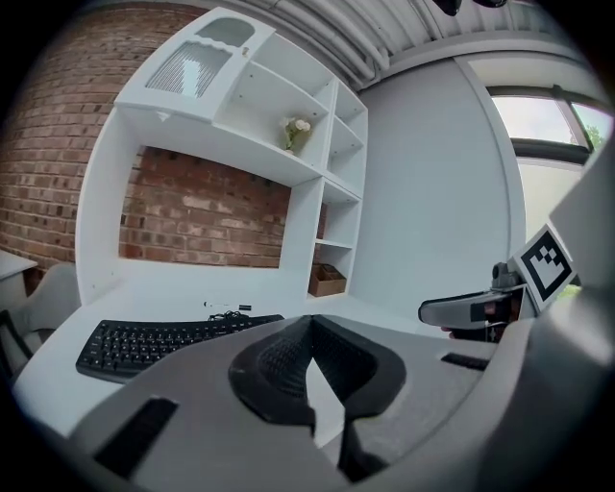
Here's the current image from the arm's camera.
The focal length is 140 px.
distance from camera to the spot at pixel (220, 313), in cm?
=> Close to 35.3 cm.
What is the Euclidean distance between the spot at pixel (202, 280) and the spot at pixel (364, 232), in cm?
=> I'd say 103.6 cm.
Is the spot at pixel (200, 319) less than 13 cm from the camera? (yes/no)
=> no
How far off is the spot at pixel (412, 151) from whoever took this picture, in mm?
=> Looks like 797 mm.
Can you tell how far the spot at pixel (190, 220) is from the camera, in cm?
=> It's roughly 51.3 cm from the lens.
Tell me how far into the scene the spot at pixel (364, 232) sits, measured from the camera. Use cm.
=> Somewhere near 104.5 cm.
